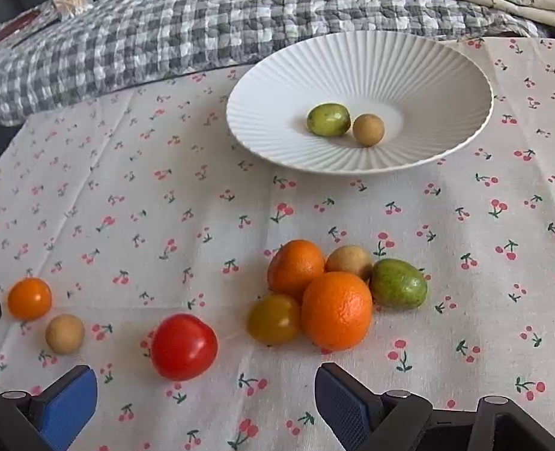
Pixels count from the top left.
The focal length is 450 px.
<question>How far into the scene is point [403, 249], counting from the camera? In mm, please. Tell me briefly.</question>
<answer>Point [403, 249] sits 277 millimeters from the camera.</answer>
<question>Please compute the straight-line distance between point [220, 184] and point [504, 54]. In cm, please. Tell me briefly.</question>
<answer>The estimated distance from point [504, 54] to point [220, 184] is 30.9 centimeters.</answer>
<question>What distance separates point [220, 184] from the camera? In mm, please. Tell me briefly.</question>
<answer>From where the picture was taken, point [220, 184] is about 353 millimeters away.</answer>
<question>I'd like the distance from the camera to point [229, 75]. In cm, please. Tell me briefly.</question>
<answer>Along the camera's viewing axis, point [229, 75] is 47.2 centimeters out.</answer>
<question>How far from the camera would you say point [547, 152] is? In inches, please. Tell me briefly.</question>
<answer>The estimated depth of point [547, 152] from the camera is 12.1 inches.</answer>
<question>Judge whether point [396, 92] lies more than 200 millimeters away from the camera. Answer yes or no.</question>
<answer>Yes</answer>
